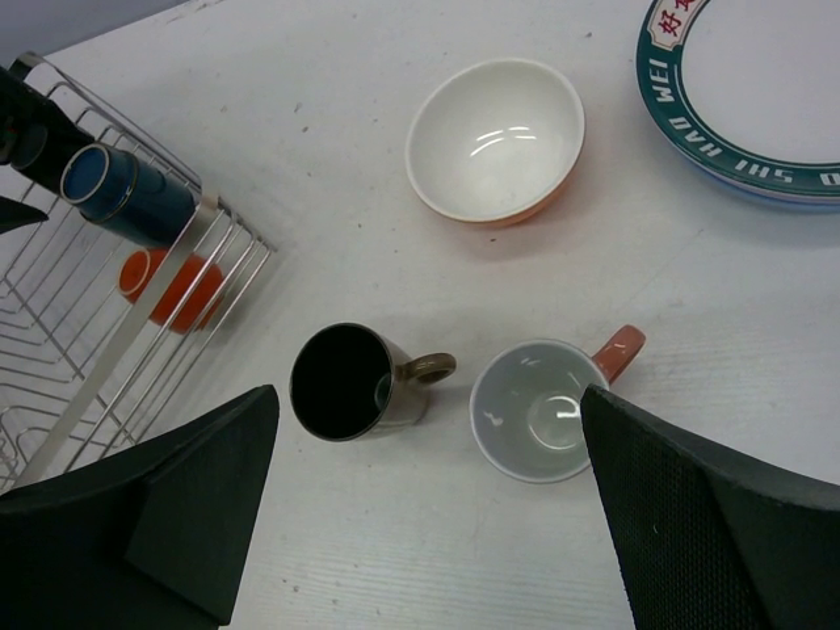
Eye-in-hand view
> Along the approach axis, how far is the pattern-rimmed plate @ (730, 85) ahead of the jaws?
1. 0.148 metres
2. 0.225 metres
2
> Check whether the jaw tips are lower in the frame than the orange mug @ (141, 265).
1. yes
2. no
1
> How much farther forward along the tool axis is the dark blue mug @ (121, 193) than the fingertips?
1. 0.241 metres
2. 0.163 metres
1
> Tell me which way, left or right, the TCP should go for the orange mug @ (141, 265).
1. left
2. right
1
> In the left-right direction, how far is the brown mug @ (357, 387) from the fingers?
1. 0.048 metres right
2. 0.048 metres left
2
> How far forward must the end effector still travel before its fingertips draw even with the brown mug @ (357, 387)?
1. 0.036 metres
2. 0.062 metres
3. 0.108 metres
3
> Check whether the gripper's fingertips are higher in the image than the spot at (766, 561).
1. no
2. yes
2
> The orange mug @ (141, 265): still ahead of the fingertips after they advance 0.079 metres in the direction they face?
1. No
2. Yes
2
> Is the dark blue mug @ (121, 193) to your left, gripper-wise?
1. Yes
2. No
1
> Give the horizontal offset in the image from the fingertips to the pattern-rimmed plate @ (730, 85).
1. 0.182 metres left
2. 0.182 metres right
2
